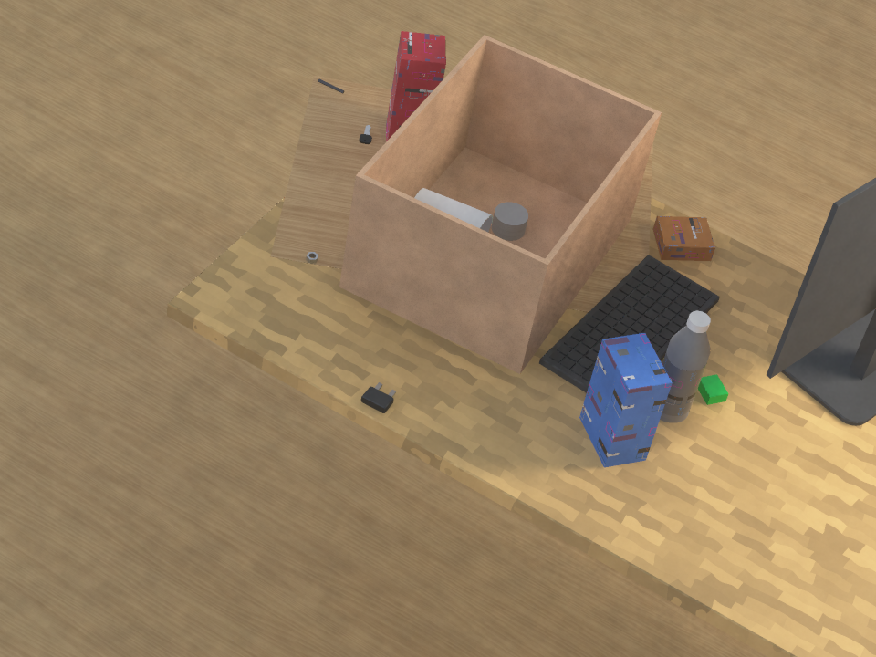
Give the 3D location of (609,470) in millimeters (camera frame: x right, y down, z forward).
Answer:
(236, 196, 2649)

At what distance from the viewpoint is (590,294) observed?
9.471 feet

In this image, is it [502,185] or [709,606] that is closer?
[709,606]

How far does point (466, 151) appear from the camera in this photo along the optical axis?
3.071 m

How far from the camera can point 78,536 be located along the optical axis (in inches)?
128.87

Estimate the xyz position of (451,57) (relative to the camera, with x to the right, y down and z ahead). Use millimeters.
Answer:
(30, -611, 4335)

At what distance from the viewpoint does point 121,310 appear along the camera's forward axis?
365.1 centimetres

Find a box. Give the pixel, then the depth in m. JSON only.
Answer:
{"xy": [683, 238], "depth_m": 2.960}

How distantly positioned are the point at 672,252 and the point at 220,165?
132.4 cm

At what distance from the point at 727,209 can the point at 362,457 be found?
1.095 meters

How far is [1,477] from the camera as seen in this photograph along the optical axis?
3.336m

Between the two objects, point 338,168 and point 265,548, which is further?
point 265,548

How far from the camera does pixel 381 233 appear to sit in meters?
2.710

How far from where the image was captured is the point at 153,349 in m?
3.595

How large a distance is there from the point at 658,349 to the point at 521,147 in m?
0.428

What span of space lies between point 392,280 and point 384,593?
739 millimetres

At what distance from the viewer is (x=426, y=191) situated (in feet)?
9.277

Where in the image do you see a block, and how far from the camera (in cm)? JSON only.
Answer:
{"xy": [713, 390], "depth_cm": 275.9}

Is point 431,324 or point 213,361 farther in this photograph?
point 213,361
